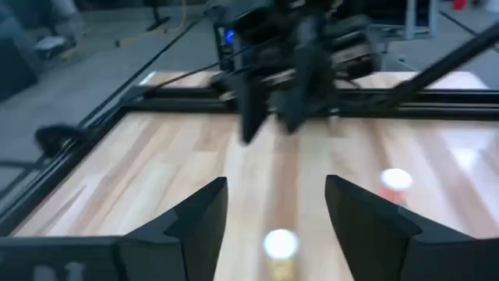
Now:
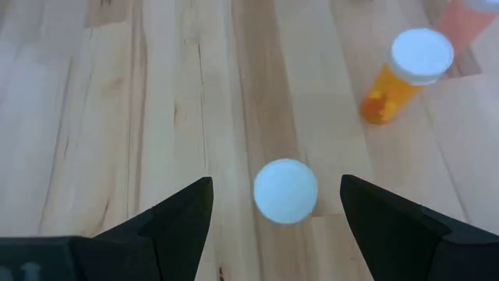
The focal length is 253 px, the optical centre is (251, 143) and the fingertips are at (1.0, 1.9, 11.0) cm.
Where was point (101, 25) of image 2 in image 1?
[200, 151]
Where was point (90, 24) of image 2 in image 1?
[195, 149]
